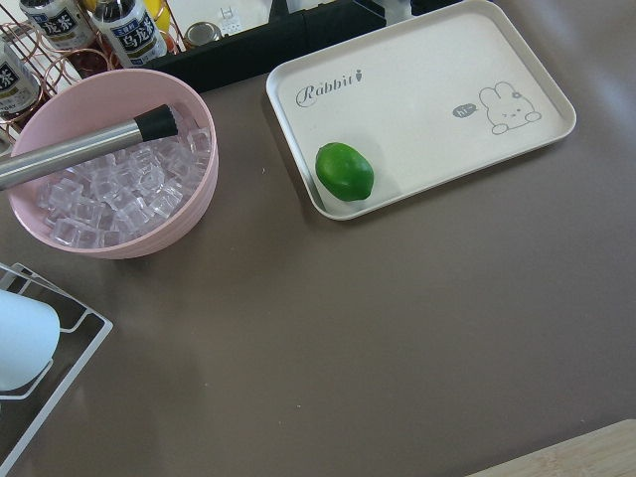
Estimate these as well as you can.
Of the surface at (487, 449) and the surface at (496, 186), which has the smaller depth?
surface at (487, 449)

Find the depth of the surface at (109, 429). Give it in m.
0.433

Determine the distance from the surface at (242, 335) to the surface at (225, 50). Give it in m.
0.335

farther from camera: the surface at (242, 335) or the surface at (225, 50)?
surface at (225, 50)

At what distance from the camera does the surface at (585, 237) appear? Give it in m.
0.467

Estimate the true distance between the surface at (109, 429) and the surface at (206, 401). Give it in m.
0.094

